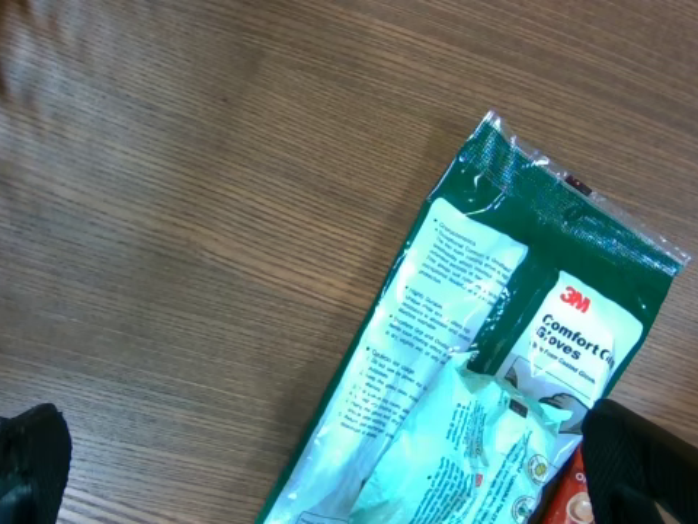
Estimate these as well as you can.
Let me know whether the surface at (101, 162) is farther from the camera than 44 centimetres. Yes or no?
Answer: no
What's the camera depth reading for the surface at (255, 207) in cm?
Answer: 22.4 centimetres
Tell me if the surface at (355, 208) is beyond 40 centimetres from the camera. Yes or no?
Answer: no
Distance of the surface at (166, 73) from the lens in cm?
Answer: 21.6 centimetres
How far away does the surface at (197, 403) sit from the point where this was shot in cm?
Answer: 22.3 centimetres
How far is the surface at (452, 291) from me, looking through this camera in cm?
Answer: 22.5 centimetres
